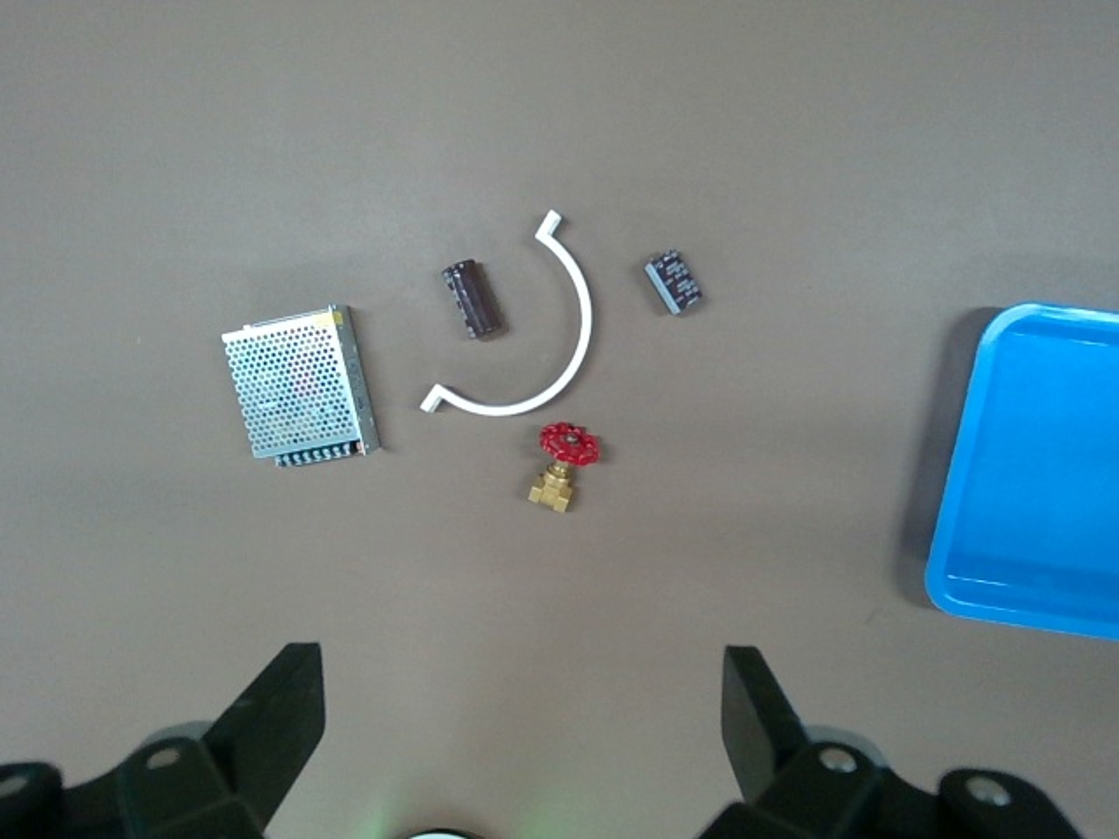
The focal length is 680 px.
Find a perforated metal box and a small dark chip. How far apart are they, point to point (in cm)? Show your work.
Perforated metal box: at (292, 366), depth ≈ 56.3 cm
Small dark chip: at (670, 275), depth ≈ 54.1 cm
Difference in the image plane ≈ 31.9 cm
Depth difference = 56.3 - 54.1 = 2.2 cm
Distance = √(difference in the image plane² + depth difference²) = √(31.9² + 2.2²) = 32.0 cm
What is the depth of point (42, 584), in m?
0.653
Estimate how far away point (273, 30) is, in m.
0.556
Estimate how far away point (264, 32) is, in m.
0.557
